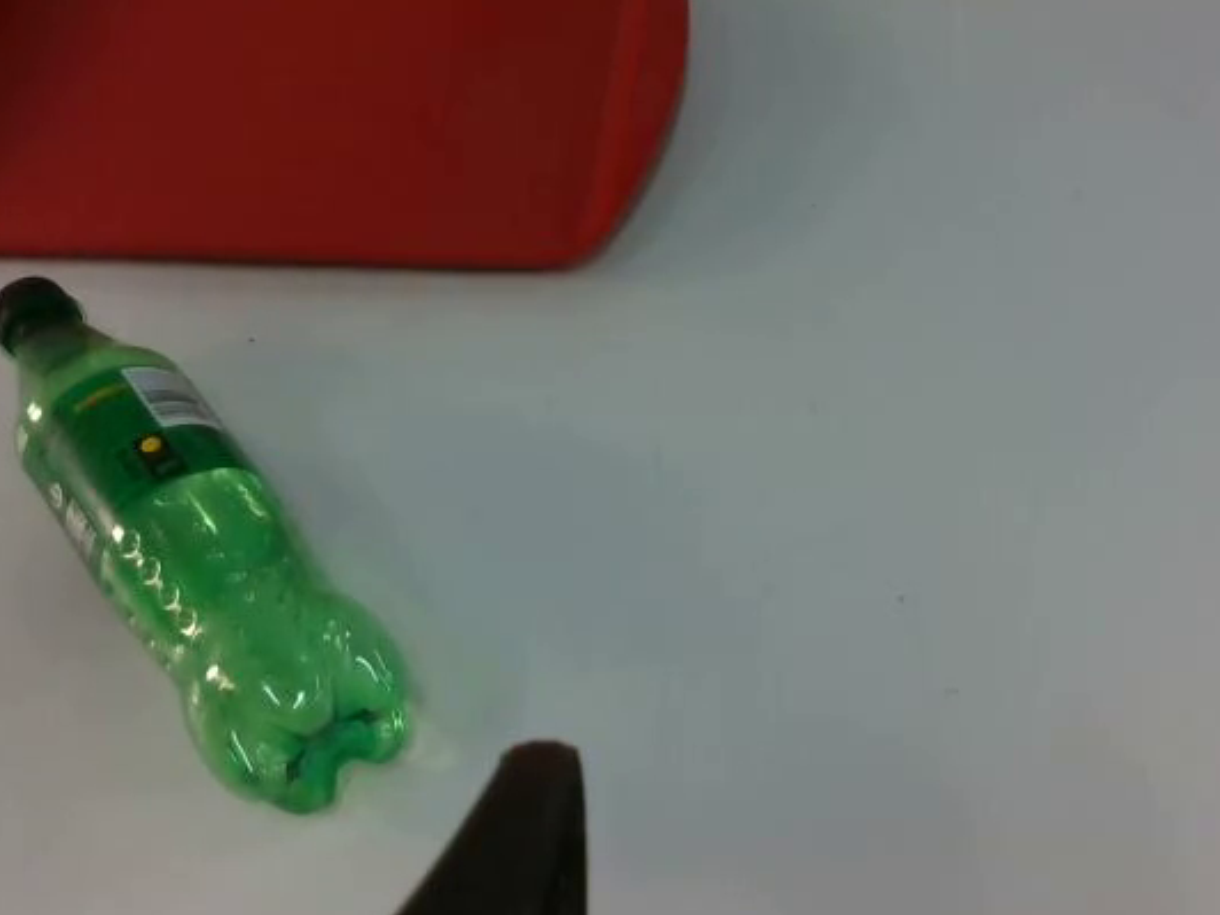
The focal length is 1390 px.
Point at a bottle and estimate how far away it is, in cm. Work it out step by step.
Location: (287, 673)
Opposite edges: (103, 588), (265, 480)
Span in the image = sqrt((265 - 103)**2 + (588 - 480)**2) = 195 px
Physical span ~ 5.8 cm
Depth = focal length * physical span / span in the image = 1390 * 5.8 / 195 = 41.3 cm
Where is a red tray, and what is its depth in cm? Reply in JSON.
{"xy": [262, 88], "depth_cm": 65.9}
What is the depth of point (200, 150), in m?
0.631
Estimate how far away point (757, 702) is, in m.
0.439
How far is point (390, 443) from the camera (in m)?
0.518
